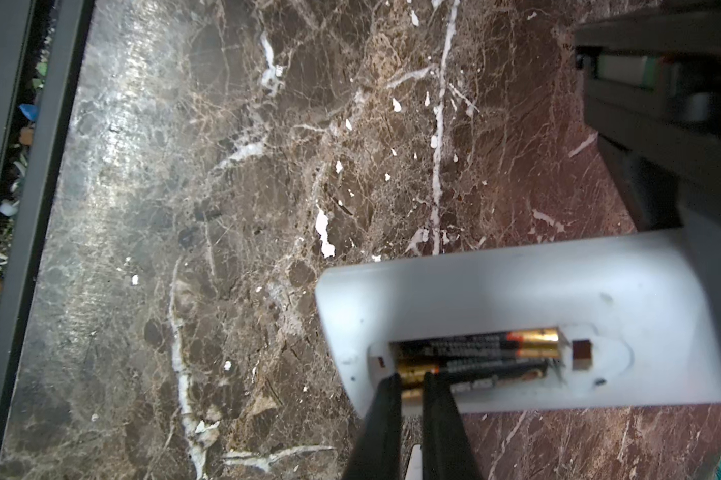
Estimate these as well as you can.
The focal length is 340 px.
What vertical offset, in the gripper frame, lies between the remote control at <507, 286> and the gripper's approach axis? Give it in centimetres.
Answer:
Up by 3 centimetres
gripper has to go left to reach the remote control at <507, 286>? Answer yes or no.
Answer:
No
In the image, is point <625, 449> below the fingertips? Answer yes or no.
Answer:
Yes
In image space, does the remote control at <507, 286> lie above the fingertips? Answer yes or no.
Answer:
Yes
